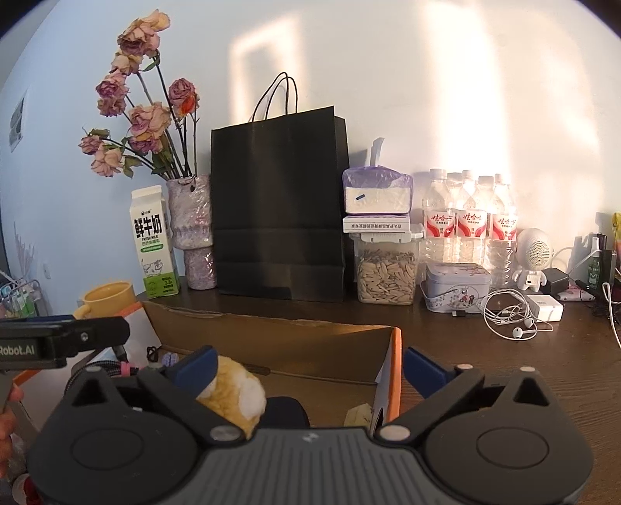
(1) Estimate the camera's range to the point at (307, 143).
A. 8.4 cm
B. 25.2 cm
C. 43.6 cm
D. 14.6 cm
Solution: C. 43.6 cm
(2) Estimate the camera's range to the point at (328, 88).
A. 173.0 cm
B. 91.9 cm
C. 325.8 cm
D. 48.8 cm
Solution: D. 48.8 cm
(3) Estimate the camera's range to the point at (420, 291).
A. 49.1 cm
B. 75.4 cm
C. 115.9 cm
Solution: A. 49.1 cm
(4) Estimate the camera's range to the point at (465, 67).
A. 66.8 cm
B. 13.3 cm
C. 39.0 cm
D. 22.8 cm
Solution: C. 39.0 cm
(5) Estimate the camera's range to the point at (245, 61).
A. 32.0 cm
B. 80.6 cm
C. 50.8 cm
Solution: C. 50.8 cm
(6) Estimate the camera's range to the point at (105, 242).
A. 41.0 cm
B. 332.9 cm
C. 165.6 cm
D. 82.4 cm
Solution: D. 82.4 cm
